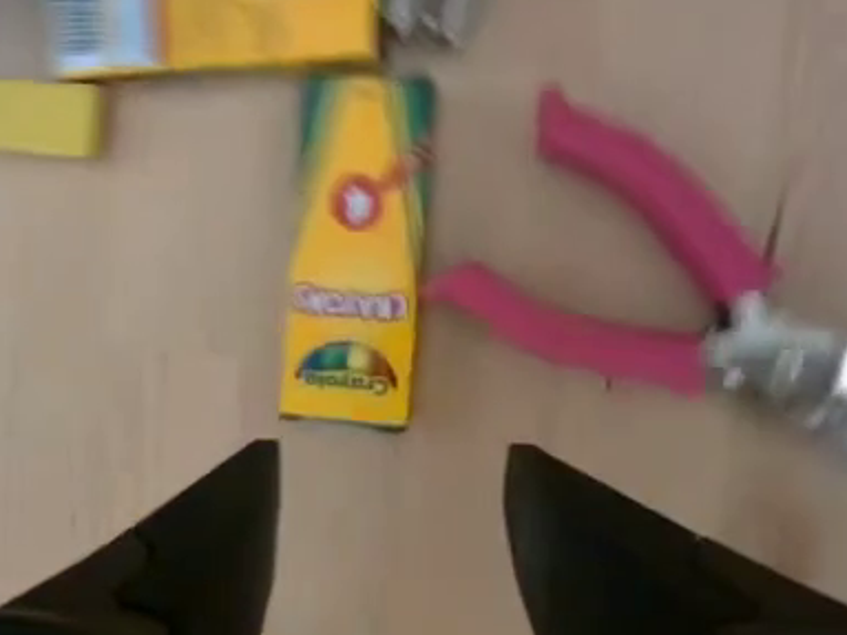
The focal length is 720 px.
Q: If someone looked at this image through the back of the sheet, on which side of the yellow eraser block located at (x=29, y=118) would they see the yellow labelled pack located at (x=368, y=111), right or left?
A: left
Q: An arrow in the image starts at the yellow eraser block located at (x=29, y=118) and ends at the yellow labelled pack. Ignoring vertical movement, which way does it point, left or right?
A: right
